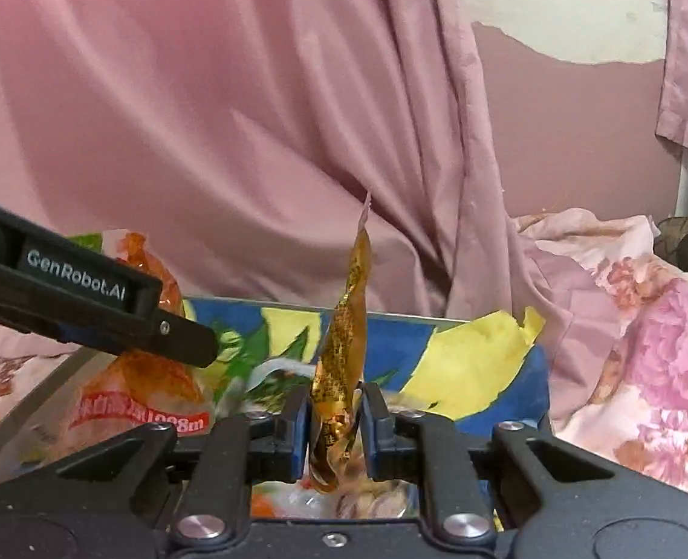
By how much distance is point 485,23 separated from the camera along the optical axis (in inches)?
17.88

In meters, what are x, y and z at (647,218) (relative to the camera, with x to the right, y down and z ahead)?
(0.311, -0.064, 0.384)

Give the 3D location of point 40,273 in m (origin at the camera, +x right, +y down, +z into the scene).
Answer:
(-0.085, -0.002, 0.106)

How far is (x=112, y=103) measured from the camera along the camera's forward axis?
0.294 m

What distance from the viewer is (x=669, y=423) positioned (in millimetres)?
238

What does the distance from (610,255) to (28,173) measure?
0.655 m

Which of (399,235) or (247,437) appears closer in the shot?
(247,437)

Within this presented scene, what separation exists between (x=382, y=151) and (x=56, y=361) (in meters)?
0.357

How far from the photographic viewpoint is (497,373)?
32.5cm

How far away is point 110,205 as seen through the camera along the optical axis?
390mm

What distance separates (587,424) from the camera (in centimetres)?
27.5

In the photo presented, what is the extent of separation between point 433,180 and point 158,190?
0.234 metres

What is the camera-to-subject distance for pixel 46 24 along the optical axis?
259mm

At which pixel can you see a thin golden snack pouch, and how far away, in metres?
(345, 348), 0.135 metres

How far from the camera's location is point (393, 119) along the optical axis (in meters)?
0.374

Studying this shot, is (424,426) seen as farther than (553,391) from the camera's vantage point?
No

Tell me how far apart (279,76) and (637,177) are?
48.4cm

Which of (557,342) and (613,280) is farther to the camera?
(613,280)
